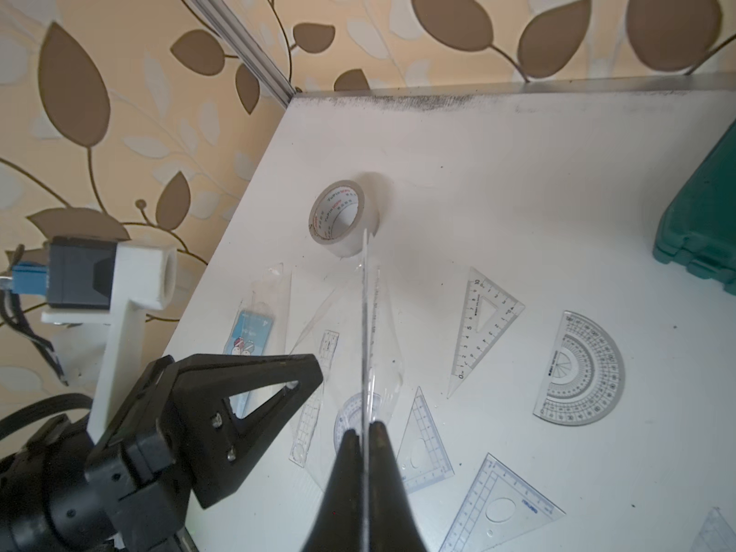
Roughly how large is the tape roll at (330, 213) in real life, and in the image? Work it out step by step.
Physical span ≈ 9.0 cm
Opposite edges: (323, 245), (364, 191)
Span in pixels = √((364 − 323)² + (245 − 191)²) = 68 px
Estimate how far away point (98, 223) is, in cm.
54.4
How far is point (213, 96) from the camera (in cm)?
63.5
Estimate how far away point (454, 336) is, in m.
0.348
